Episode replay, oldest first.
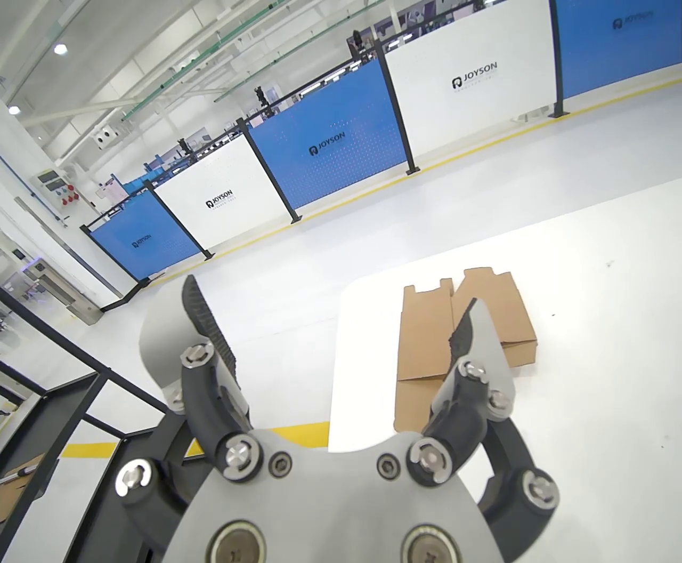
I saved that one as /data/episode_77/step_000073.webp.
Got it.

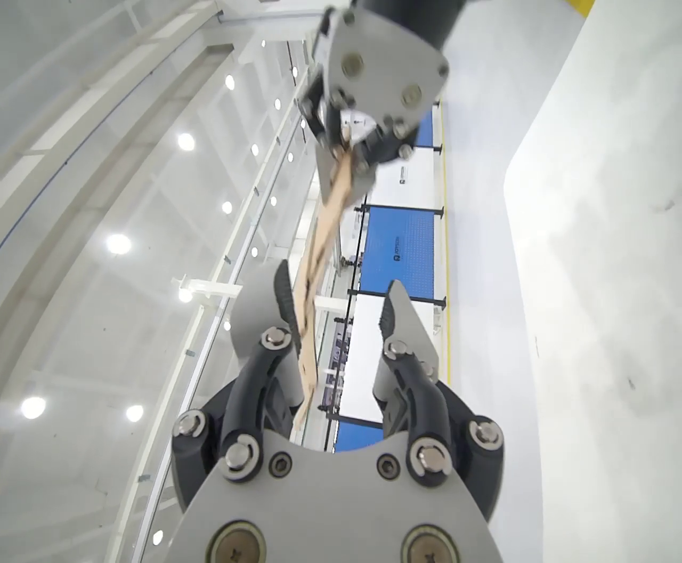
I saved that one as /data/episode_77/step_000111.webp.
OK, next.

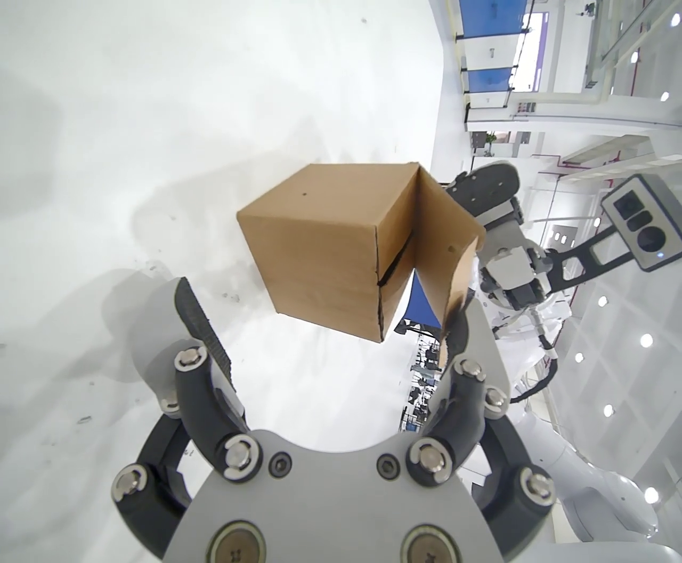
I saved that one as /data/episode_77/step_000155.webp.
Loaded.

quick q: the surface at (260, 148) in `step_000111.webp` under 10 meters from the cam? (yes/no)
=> yes
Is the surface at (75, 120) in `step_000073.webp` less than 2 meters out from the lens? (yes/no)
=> no
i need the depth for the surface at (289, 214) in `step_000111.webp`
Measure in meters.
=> Roughly 6.48 meters.
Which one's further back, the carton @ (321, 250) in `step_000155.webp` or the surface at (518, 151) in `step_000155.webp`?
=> The surface at (518, 151) in `step_000155.webp`.
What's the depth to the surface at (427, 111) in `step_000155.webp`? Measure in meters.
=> It's roughly 0.47 meters from the lens.
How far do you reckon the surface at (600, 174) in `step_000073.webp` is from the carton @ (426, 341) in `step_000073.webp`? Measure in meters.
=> They're about 1.99 meters apart.
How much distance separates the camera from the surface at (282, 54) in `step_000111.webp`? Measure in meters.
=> 5.72 meters, roughly.
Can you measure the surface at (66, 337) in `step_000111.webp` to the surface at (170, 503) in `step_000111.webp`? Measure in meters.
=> I'd say 3.01 meters.
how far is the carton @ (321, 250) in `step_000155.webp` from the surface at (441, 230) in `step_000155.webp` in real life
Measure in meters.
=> ~0.06 meters
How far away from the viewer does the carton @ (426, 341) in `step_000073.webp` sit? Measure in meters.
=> The depth is 0.33 meters.
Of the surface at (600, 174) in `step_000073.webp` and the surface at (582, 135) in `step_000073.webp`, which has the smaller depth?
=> It looks like the surface at (600, 174) in `step_000073.webp` is nearer.
